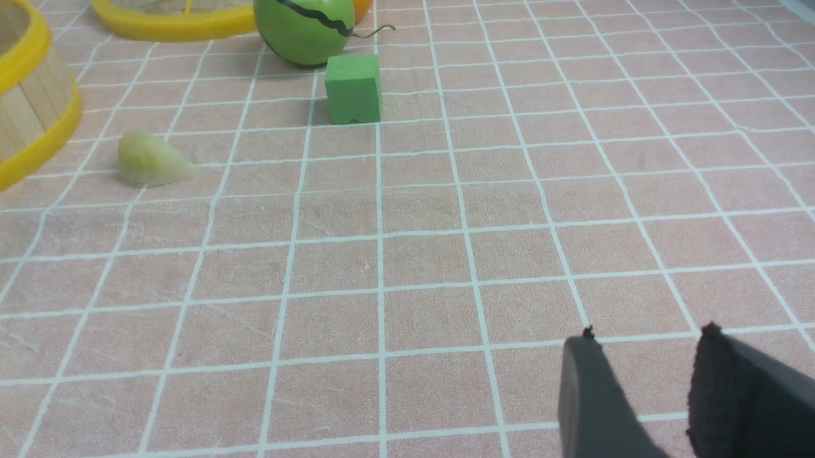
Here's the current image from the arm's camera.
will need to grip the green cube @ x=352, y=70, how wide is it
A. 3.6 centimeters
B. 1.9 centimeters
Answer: A
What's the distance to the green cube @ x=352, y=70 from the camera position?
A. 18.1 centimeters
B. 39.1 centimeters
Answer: B
